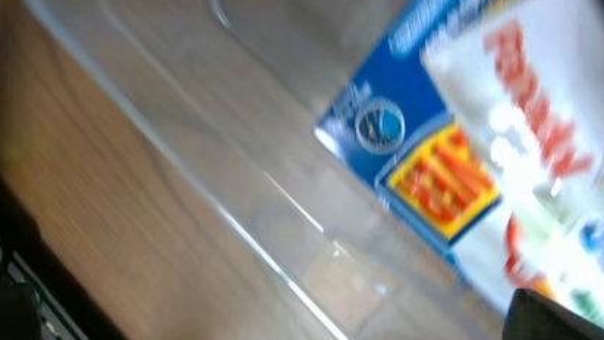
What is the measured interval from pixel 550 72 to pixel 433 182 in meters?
0.067

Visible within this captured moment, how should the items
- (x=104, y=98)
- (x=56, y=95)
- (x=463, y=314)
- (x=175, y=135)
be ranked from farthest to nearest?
(x=56, y=95) → (x=104, y=98) → (x=175, y=135) → (x=463, y=314)

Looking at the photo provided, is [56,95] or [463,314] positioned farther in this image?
[56,95]

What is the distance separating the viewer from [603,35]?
13.6cm

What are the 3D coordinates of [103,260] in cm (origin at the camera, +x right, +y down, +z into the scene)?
(-15.1, 6.8, 35.4)

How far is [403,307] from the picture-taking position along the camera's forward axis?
251 mm

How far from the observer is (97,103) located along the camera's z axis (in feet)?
1.052

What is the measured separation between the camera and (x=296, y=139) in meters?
0.257

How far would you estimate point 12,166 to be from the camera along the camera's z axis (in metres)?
0.383

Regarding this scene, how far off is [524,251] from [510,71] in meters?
0.075

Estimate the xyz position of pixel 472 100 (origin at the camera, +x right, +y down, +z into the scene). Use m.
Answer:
(0.055, -0.023, 0.157)

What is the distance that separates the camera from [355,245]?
0.256 metres

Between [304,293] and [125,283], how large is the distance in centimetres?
15.1

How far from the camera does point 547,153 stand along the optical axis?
0.148 metres

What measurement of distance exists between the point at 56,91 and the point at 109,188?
0.083m

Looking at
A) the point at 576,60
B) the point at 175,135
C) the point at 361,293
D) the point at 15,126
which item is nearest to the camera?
the point at 576,60

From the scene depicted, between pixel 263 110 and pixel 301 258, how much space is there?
86 mm

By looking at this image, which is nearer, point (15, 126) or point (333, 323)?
point (333, 323)

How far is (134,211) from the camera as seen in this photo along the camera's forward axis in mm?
327

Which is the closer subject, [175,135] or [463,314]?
[463,314]

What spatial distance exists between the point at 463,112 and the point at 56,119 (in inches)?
11.87

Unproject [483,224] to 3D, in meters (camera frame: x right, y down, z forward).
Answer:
(0.071, 0.021, 0.192)

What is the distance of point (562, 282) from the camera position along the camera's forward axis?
15.7 centimetres
